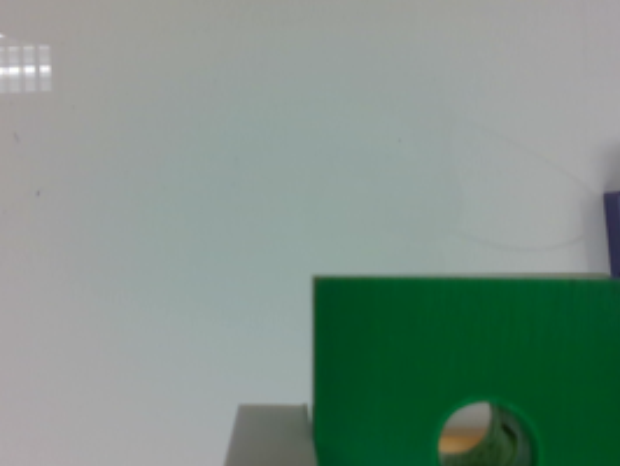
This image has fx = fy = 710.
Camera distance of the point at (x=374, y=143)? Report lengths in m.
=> approximately 0.368 m
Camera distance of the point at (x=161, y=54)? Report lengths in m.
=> approximately 0.366 m
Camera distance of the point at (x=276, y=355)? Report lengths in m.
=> approximately 0.370 m
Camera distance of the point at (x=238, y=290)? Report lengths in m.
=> approximately 0.369 m
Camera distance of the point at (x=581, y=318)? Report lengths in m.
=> approximately 0.108 m
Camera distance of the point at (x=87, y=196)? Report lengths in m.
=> approximately 0.368 m
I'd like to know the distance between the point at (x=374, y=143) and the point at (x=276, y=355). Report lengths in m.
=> approximately 0.121 m
